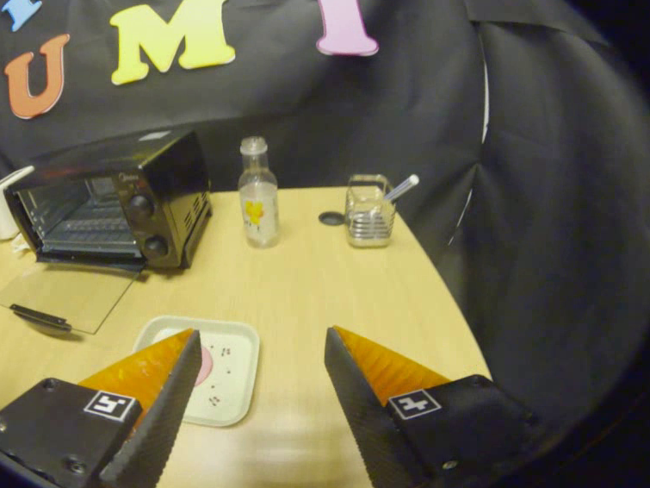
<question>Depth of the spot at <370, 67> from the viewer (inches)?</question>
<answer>20.8 inches</answer>
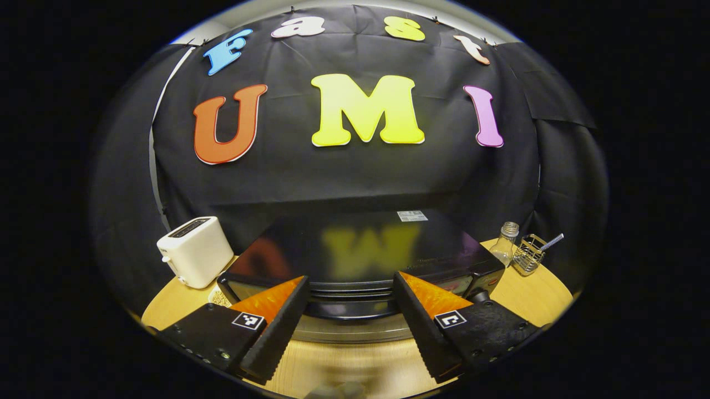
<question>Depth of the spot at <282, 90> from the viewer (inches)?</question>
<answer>15.4 inches</answer>
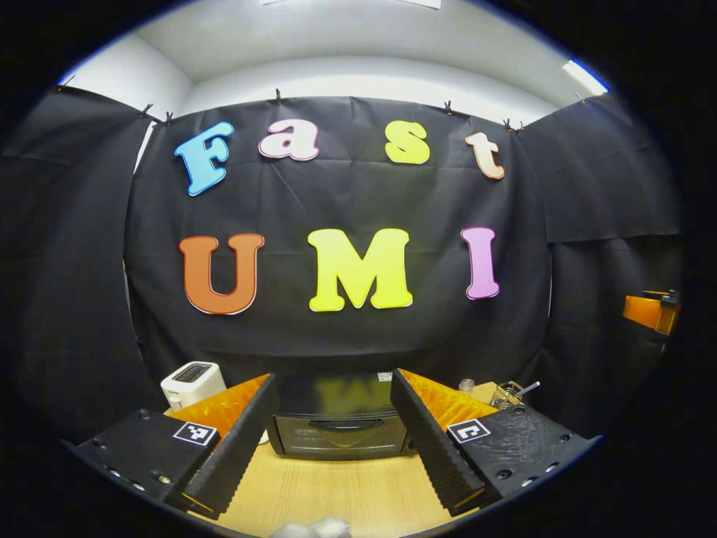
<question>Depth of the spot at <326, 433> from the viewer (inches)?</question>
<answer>13.4 inches</answer>
